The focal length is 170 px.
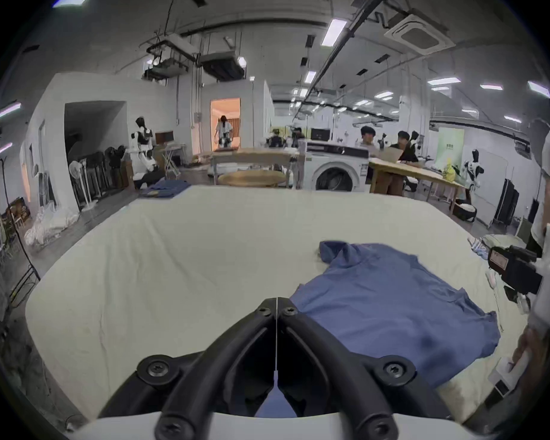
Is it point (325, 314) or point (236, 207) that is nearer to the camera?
point (325, 314)

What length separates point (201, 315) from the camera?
0.853 ft

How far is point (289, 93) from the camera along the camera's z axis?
6.77m

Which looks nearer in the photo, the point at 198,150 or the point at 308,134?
the point at 198,150

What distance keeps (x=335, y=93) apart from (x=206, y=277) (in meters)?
9.56

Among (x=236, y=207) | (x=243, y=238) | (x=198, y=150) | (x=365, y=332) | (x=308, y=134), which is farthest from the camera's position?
(x=308, y=134)

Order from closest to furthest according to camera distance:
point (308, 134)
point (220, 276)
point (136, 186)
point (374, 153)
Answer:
point (220, 276)
point (374, 153)
point (136, 186)
point (308, 134)

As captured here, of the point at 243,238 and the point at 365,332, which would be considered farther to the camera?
the point at 243,238

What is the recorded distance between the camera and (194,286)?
318 millimetres

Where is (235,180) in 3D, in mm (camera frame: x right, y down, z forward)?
(-399, -396, 1652)

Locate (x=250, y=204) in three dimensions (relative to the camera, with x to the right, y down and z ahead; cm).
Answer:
(-10.5, -6.8, 73.9)

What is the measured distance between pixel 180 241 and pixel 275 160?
1216 millimetres

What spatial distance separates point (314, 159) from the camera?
132.7 cm

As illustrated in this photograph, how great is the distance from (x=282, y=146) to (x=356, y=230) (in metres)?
2.38

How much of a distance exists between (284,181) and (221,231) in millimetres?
1255

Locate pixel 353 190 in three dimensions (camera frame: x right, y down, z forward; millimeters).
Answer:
(722, -275, 1459)

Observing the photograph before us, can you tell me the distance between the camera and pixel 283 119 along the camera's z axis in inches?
292.41

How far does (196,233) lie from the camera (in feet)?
1.65

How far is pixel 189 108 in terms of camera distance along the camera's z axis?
4434mm

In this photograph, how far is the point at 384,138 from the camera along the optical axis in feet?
16.84

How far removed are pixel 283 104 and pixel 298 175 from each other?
7571 mm

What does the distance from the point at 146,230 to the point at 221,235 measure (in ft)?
0.97

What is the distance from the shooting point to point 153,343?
0.617 ft
